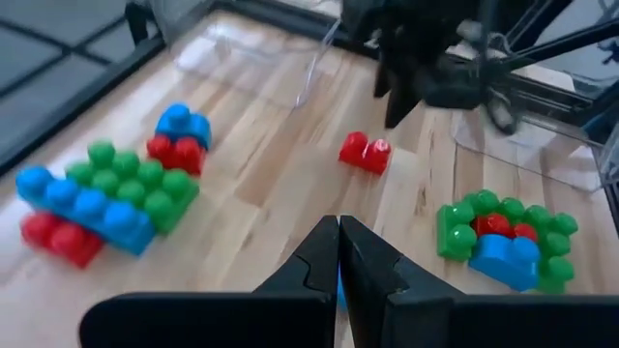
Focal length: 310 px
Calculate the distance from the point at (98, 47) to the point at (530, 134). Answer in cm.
Roughly 225.1cm

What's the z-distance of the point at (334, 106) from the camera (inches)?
Roughly 19.6in

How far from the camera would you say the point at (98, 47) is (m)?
Roughly 1.871m

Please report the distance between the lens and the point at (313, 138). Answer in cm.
Roughly 44.9cm

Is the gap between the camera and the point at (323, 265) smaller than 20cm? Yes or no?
Yes

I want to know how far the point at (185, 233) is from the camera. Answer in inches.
Roughly 13.4in

